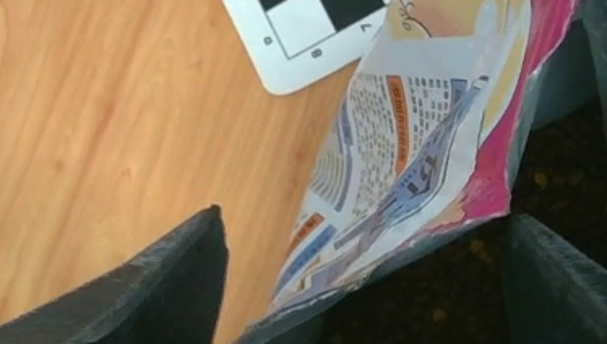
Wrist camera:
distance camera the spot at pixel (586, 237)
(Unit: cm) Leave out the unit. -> 31.2
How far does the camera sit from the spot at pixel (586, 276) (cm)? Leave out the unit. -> 10.4
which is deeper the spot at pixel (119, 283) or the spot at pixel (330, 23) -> spot at pixel (330, 23)
